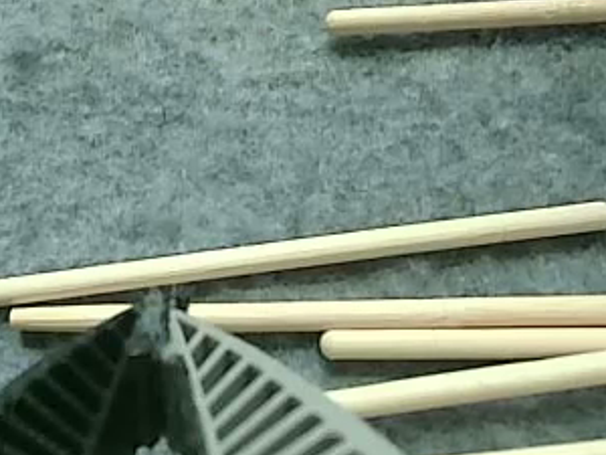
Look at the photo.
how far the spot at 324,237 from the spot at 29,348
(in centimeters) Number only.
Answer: 6.2
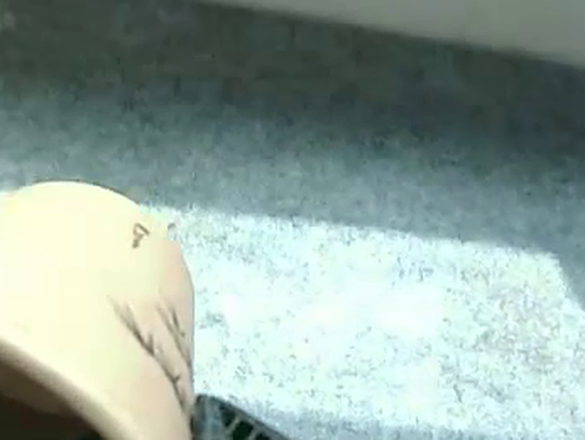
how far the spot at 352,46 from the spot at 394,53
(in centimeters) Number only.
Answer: 2.8
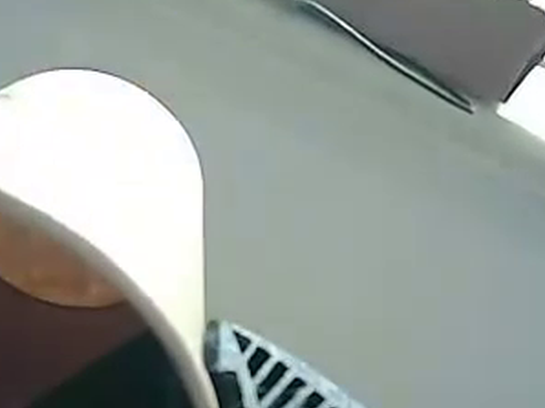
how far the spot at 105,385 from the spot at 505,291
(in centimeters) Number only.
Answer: 39.0
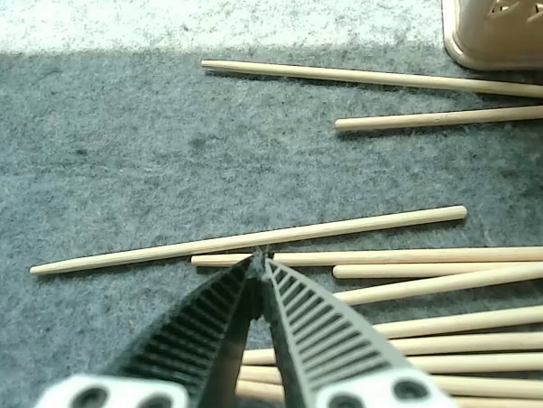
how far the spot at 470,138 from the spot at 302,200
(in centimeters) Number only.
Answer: 8.1
